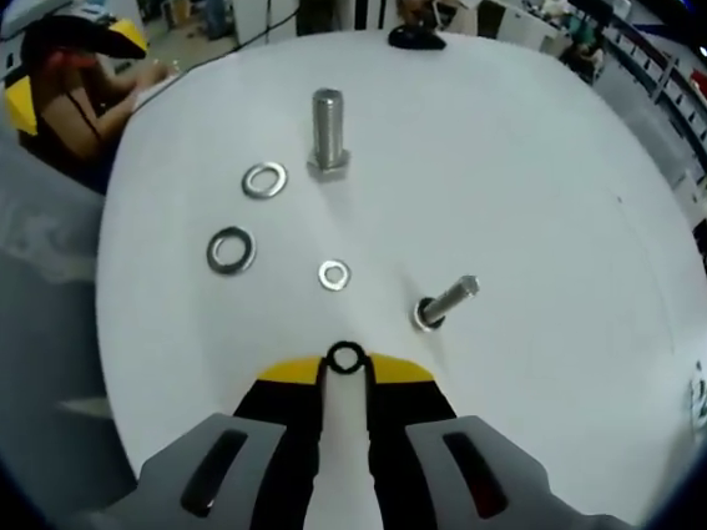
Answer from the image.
**Tell me the distance from the camera to the small silver metal washer at column 339, row 284. Roughly is fine. Say it as you would aloud.**
six inches

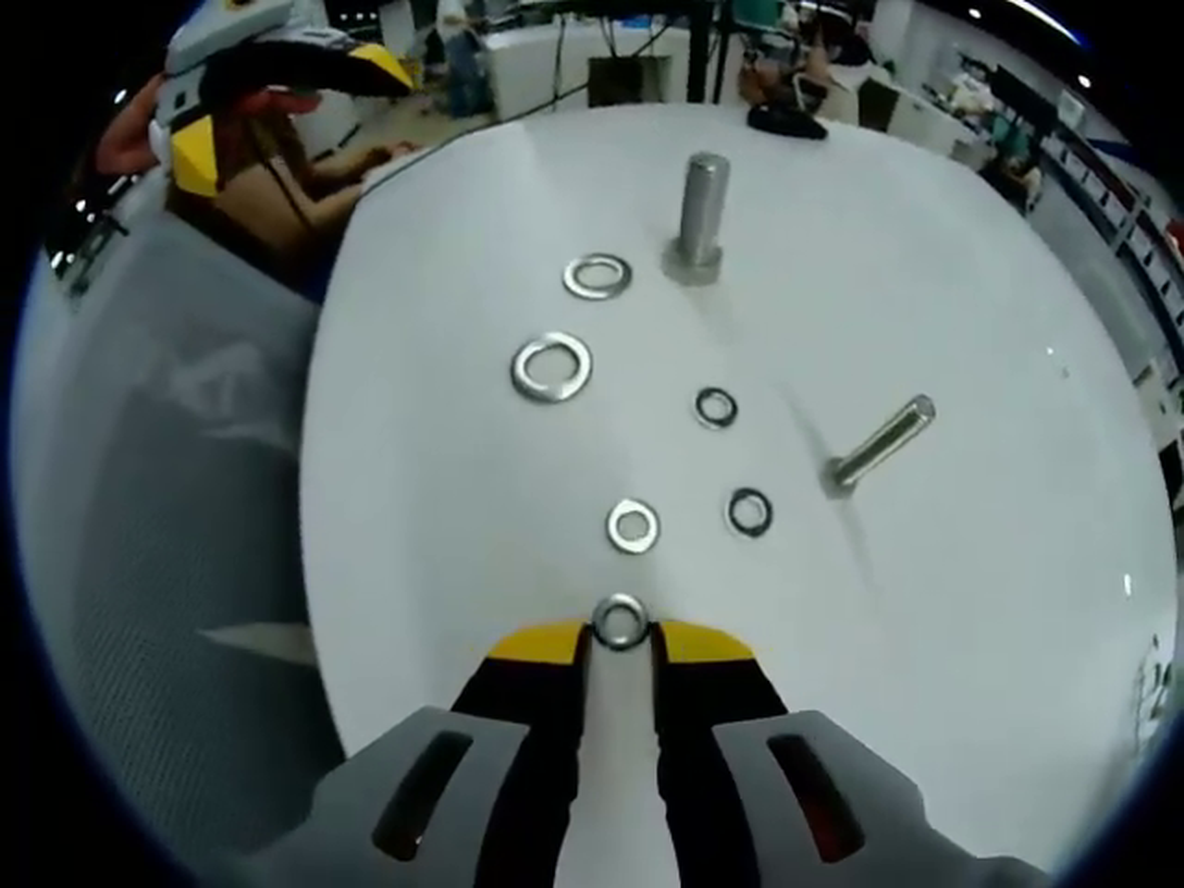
**Tell me the distance from the camera to the small silver metal washer at column 631, row 544. Roughly is fine. Say it as you would aloud.**
five inches

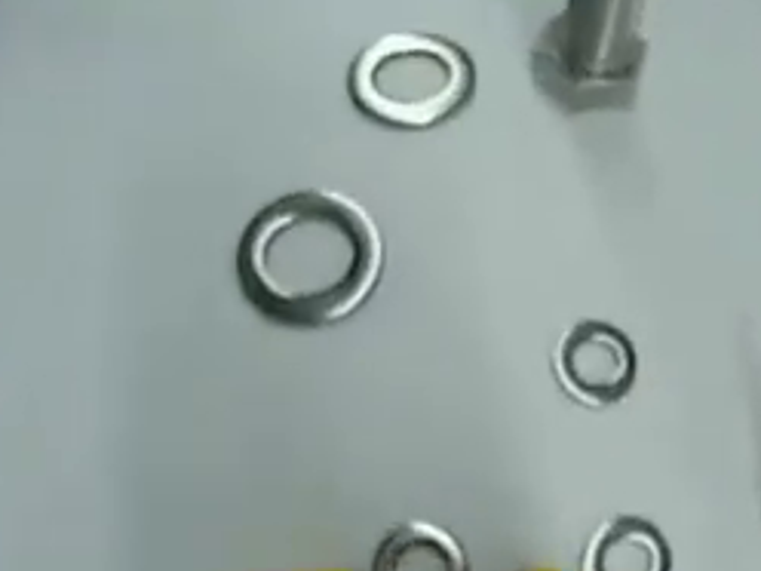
**Tell me the distance from the camera to the small silver metal washer at column 299, row 308. Roughly is fine. Say it as you would aloud.**
six inches

